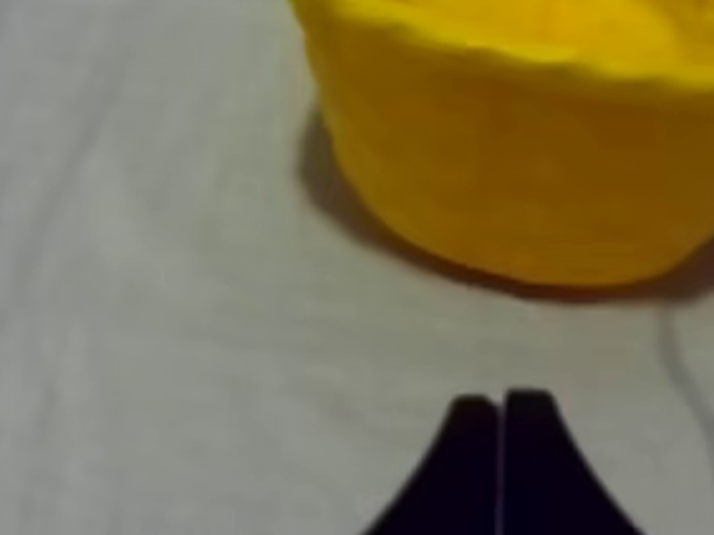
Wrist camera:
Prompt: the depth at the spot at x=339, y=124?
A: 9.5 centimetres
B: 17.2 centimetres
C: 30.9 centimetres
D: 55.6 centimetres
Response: C

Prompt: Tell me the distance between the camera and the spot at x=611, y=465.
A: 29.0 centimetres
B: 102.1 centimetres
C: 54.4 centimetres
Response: A

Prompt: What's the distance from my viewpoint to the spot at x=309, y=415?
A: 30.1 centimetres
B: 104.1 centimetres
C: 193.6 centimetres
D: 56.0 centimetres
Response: A

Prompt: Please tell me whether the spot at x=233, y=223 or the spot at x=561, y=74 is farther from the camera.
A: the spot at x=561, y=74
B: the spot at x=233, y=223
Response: B

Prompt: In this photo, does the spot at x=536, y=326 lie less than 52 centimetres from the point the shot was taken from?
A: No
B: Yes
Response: B

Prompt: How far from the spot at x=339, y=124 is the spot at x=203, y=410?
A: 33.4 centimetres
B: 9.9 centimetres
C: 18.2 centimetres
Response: B

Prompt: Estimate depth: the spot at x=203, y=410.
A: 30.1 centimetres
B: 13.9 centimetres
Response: A

